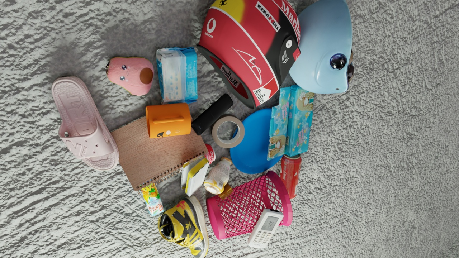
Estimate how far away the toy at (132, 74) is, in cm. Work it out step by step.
Edges: (106, 73), (153, 73)
Real size parallel to the image plane ≈ 10.8 cm
Apparent size = 153 − 106 = 47 px
Focal length ≈ 330 px
Distance = focal length × real size ÷ apparent size = 330 × 10.8 ÷ 47 = 75.8 cm
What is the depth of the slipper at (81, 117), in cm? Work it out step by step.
Edges: (56, 79), (103, 170)
Real size parallel to the image plane ≈ 22.6 cm
Apparent size = √((103 − 56)² + (170 − 79)²) = 102 px
Distance = focal length × real size ÷ apparent size = 330 × 22.6 ÷ 102 = 73.1 cm
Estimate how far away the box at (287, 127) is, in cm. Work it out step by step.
Edges: (296, 84), (288, 156)
Real size parallel to the image plane ≈ 22.3 cm
Apparent size = √((296 − 288)² + (156 − 84)²) = 72 px
Distance = focal length × real size ÷ apparent size = 330 × 22.3 ÷ 72 = 102.2 cm
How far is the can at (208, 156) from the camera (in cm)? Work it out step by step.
Edges: (183, 168), (208, 144)
Real size parallel to the image plane ≈ 9.8 cm
Apparent size = √((208 − 183)² + (168 − 144)²) = 35 px
Distance = focal length × real size ÷ apparent size = 330 × 9.8 ÷ 35 = 92.4 cm
